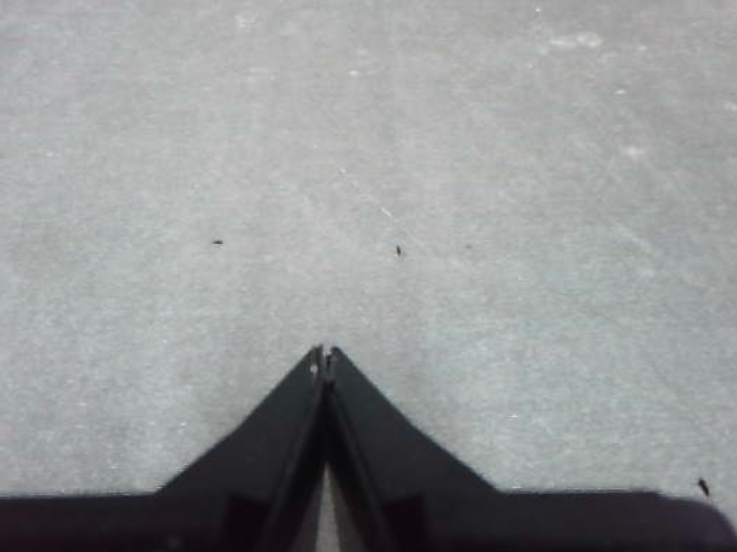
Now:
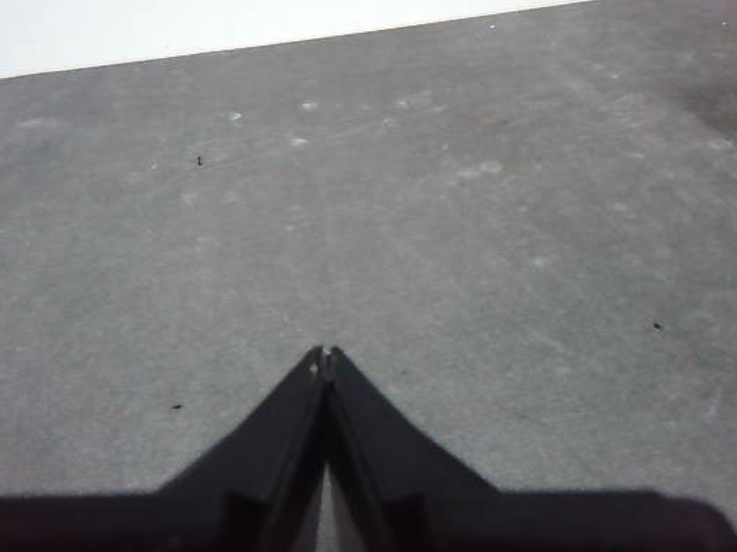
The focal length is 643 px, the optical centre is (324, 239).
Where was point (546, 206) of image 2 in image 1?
[647, 92]
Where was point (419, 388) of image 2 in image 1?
[484, 265]
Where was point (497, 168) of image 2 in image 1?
[596, 42]
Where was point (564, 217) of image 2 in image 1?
[666, 108]
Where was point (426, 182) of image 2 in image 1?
[513, 45]
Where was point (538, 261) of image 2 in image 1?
[632, 151]
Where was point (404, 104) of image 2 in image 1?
out of view
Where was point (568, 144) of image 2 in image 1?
[680, 27]
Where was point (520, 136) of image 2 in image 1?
[625, 11]
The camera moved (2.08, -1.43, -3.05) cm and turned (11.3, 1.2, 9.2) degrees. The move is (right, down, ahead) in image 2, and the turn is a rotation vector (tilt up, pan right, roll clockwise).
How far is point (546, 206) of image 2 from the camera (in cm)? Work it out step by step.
Match in image 1: (647, 92)
Lens distortion: small
With the camera's turn undone = (647, 92) rotated by (-11.3, -1.2, -9.2) degrees = (604, 175)
Disparity in x = 604 - 546 = 58 px
Pixels from centre = 604 - 324 = 280 px
Depth = (focal length * move right - pixels from centre * move ahead) / disparity = (643 * 2.08 - 280 * (-3.05)) / 58 = (1337.44 - (-854)) / 58 = 2191.44 / 58 = 37.8 cm
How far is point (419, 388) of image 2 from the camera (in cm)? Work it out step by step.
Match in image 1: (484, 265)
Lens distortion: small
With the camera's turn undone = (484, 265) rotated by (-11.3, -1.2, -9.2) degrees = (486, 368)
Disparity in x = 486 - 419 = 67 px
Pixels from centre = 486 - 324 = 162 px
Depth = (focal length * move right - pixels from centre * move ahead) / disparity = (643 * 2.08 - 162 * (-3.05)) / 67 = (1337.44 - (-494.1)) / 67 = 1831.54 / 67 = 27.3 cm
